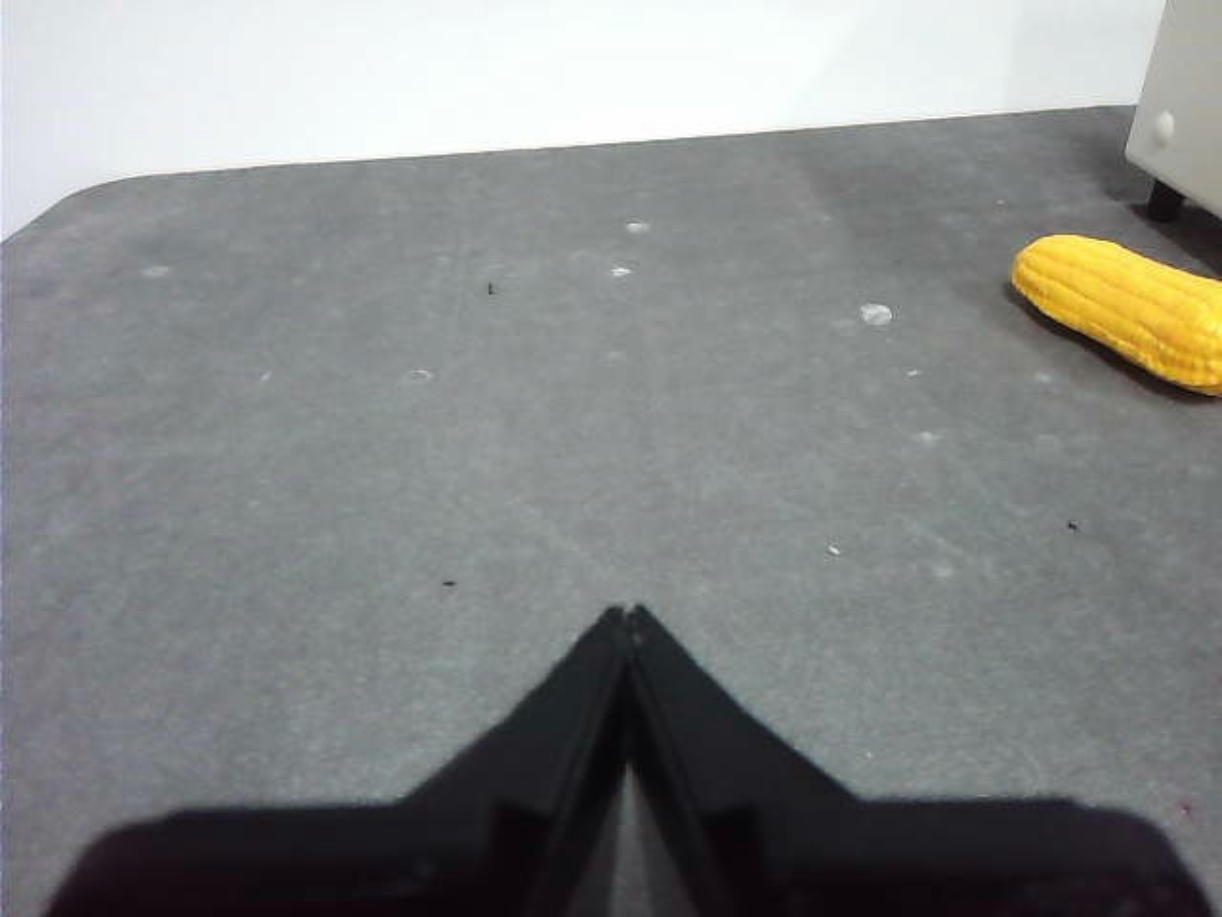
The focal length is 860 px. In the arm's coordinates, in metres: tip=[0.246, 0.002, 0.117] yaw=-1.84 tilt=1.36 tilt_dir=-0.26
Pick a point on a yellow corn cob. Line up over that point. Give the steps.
Yellow corn cob: at (1127, 308)
Going straight down, the gripper lands: below the image
Error right in the image ≈ 0.213 m
Error up in the image ≈ 0.262 m
Image right, in the arm's axes = (cos(yaw), sin(yaw)) = (cos(-1.84), sin(-1.84)) = (-0.266, -0.964)
Image up, in the arm's axes = (-sin(yaw), cos(yaw)) = (0.964, -0.266)
Move = error right × image right + error up × image up = 0.213 × (-0.266, -0.964) + 0.262 × (0.964, -0.266) = (0.196, -0.275) m
Target = tip + move = (0.246, 0.002) + (0.196, -0.275) = (0.442, -0.273) m
Distance to move = √(0.196² + (-0.275)²) = 0.338 m
Lined up already (within 0.02 m)? 0.338 ≥ 0.02, so no
